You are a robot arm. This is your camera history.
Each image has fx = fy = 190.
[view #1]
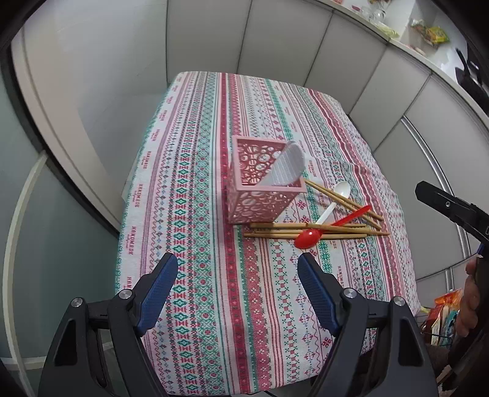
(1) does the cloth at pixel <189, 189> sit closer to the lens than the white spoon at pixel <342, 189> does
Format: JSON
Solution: {"estimate": true}
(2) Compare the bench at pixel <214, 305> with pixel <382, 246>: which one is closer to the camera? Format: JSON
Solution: {"estimate": "bench at pixel <214, 305>"}
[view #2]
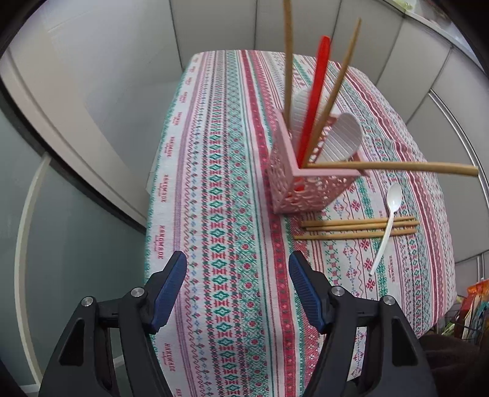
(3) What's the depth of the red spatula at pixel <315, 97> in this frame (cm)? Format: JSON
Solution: {"estimate_cm": 13.8}
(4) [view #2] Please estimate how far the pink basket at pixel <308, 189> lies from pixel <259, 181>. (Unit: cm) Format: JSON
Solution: {"estimate_cm": 8.7}
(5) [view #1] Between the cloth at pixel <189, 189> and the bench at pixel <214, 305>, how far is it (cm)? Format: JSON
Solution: {"estimate_cm": 17.1}
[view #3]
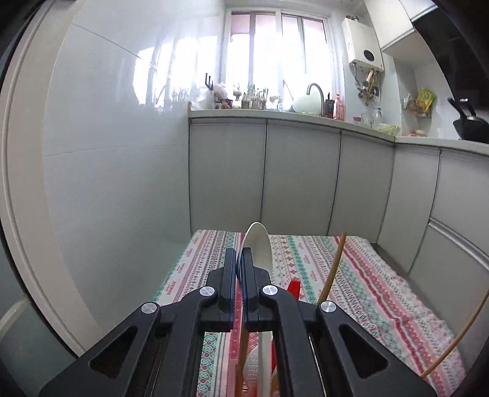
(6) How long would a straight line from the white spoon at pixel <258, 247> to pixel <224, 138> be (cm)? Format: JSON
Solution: {"estimate_cm": 86.7}
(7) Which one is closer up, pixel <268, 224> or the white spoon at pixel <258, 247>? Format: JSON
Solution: {"estimate": "white spoon at pixel <258, 247>"}
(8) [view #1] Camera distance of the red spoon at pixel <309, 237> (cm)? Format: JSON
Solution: {"estimate_cm": 26.5}
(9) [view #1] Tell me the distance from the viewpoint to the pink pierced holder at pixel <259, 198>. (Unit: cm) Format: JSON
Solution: {"estimate_cm": 20.8}
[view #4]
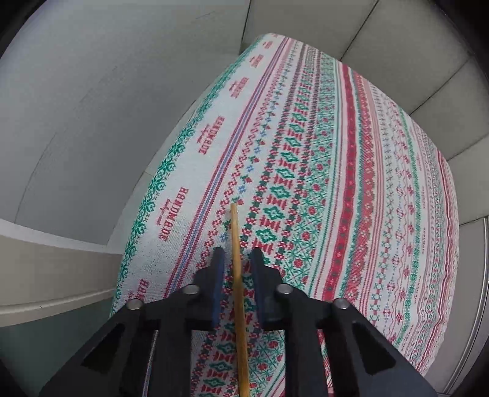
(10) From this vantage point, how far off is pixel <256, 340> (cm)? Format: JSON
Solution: {"estimate_cm": 11.5}
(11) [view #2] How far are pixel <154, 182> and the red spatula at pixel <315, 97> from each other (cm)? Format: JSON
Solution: {"estimate_cm": 22.1}
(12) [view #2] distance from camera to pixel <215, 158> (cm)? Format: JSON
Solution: {"estimate_cm": 25.6}
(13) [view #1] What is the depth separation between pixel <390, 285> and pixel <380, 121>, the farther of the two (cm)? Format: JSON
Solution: {"estimate_cm": 50.4}
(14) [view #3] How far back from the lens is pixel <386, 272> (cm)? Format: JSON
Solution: {"estimate_cm": 37.1}
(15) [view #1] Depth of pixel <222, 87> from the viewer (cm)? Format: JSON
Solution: {"estimate_cm": 46.1}
